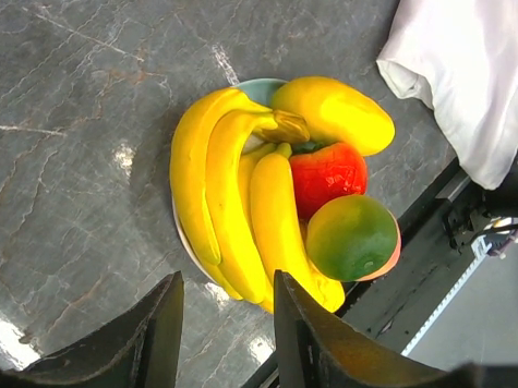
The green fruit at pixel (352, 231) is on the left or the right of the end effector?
Right

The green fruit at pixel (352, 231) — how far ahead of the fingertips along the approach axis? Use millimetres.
126 mm

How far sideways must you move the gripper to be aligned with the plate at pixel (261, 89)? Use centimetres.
2.9 cm right

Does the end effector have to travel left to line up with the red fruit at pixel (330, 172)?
No

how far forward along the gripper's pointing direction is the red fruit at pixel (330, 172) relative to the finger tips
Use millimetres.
186 mm

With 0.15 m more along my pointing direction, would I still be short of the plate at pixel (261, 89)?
Yes

